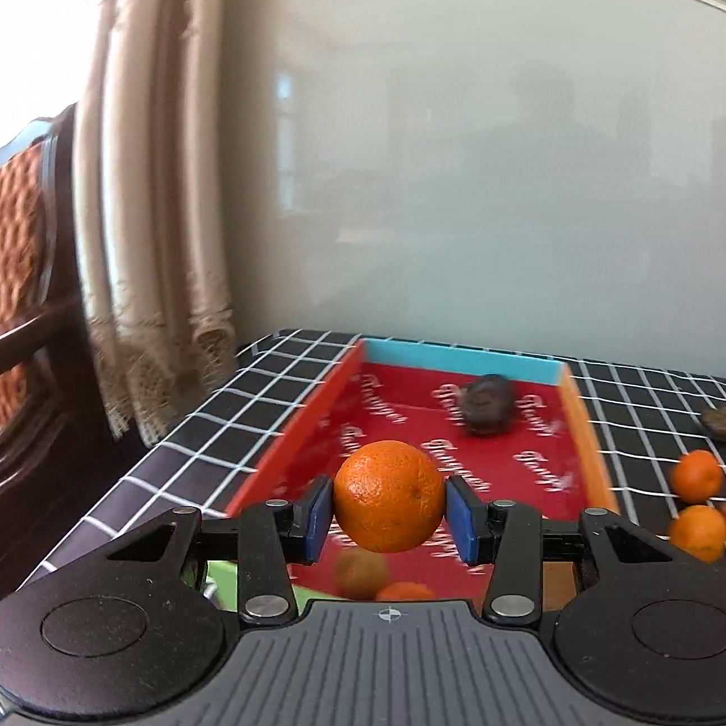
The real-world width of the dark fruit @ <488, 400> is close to 2in.
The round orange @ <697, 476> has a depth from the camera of 9in.
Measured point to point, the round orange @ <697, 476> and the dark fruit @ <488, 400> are 7in apart.
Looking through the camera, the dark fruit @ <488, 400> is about 13in away.
